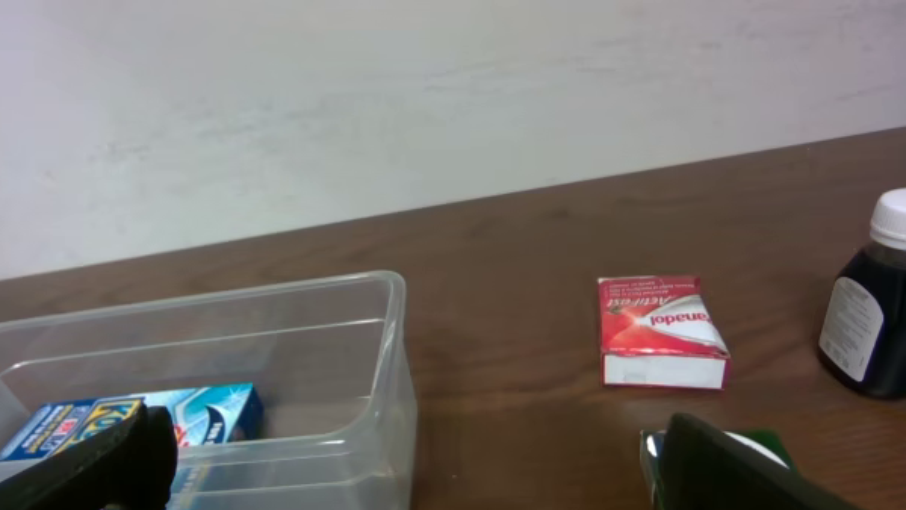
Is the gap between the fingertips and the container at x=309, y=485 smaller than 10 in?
yes
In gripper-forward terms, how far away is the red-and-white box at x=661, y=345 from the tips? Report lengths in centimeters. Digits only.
17.8
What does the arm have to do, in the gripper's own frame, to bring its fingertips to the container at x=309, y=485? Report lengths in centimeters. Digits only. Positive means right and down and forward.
(-4.7, 10.0, 8.1)
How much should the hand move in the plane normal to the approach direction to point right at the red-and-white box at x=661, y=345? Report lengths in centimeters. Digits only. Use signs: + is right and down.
(14.6, 9.2)
